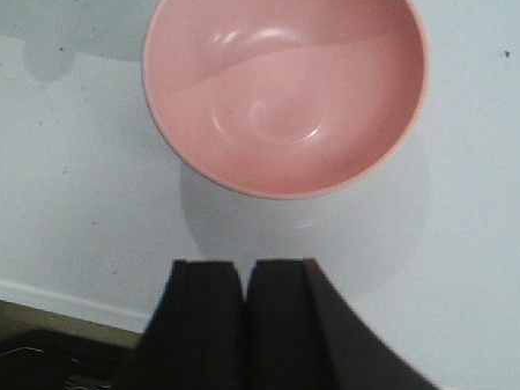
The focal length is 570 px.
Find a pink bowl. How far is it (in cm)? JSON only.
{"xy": [286, 65], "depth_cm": 31.8}
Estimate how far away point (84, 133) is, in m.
0.327
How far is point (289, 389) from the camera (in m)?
0.075
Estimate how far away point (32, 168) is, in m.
0.323
